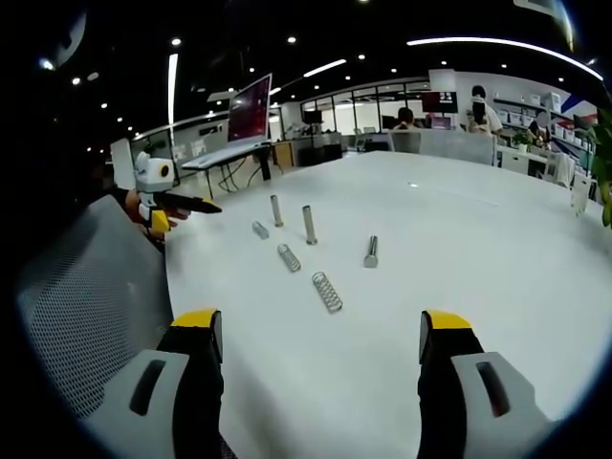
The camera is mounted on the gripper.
What is the depth value of the spot at pixel <359, 137> (cm)? -> 480.8
What depth would a depth sensor at the camera report for the spot at pixel <469, 187> (cm)? -> 44.5
Work out how far the spot at pixel <245, 301> is from the camera's viewpoint. Answer in cm. -> 20.9
What's the distance from my viewpoint to the spot at pixel <166, 124> (cm)? -> 406.5
What is the true 3D distance from the spot at pixel <245, 301> to the spot at pixel <480, 152> (cm)? -> 125.0
